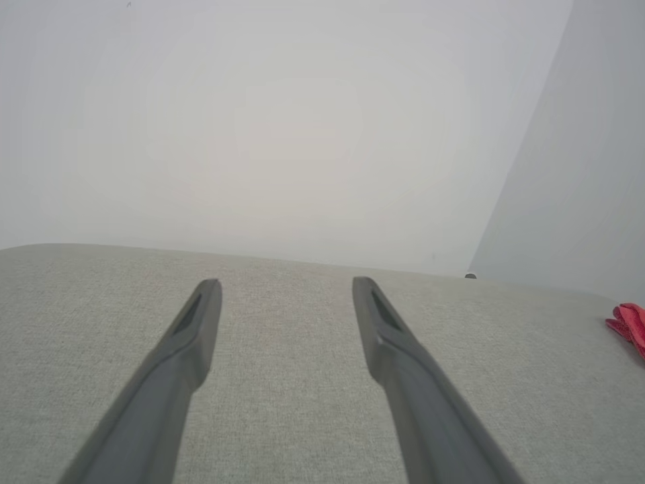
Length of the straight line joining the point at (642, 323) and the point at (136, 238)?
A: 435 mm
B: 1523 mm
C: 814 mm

C

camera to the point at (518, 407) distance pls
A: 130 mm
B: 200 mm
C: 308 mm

C

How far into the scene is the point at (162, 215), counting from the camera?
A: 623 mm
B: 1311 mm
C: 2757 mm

A

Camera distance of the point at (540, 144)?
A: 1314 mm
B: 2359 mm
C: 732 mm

C

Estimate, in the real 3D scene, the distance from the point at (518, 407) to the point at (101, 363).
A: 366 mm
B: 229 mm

A

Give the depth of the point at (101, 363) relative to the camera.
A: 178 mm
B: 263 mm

B

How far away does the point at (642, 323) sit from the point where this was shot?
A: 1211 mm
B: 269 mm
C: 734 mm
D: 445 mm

D

